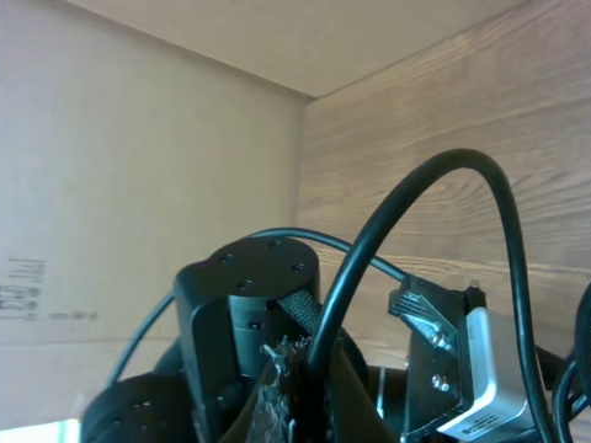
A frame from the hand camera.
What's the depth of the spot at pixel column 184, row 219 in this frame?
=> 90.5 cm.
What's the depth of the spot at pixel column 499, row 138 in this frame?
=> 56.4 cm.
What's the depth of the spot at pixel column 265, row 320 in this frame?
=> 18.3 cm.
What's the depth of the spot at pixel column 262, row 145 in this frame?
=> 101.0 cm.
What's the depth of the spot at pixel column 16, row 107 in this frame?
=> 74.5 cm.
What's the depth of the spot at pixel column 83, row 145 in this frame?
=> 80.0 cm.
